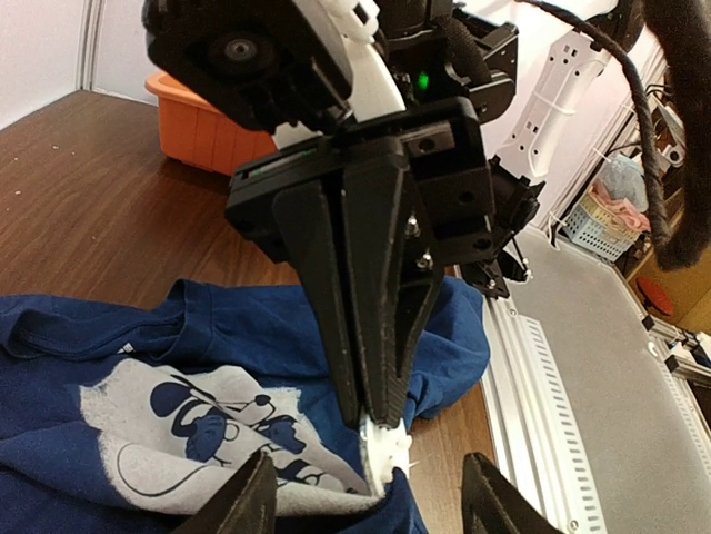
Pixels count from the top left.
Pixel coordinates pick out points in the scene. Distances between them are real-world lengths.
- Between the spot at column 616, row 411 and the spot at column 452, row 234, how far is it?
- It comes to 43.0 centimeters.
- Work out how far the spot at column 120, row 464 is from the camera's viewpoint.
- It's about 10.8 centimeters away.
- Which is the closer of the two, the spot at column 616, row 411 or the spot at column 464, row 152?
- It's the spot at column 464, row 152.
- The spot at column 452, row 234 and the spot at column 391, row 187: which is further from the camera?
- The spot at column 452, row 234 is further away.
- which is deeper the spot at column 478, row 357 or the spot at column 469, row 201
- The spot at column 478, row 357 is the farther one.
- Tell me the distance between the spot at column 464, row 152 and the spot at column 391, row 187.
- approx 3.6 centimeters
